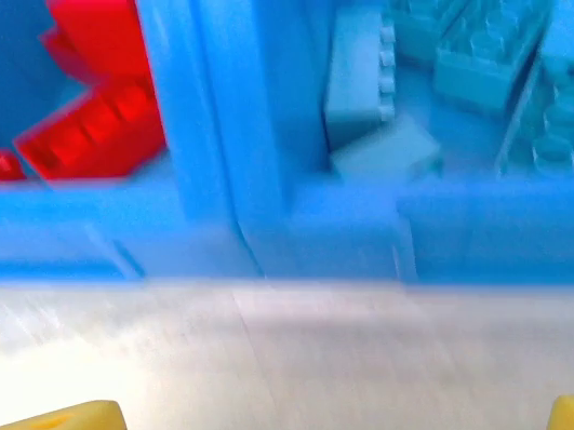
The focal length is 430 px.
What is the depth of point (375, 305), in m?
0.146
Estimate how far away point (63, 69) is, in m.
0.219
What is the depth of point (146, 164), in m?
0.189
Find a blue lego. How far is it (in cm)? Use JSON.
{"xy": [359, 103], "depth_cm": 15.1}
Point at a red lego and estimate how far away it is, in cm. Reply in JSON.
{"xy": [109, 132], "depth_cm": 16.8}
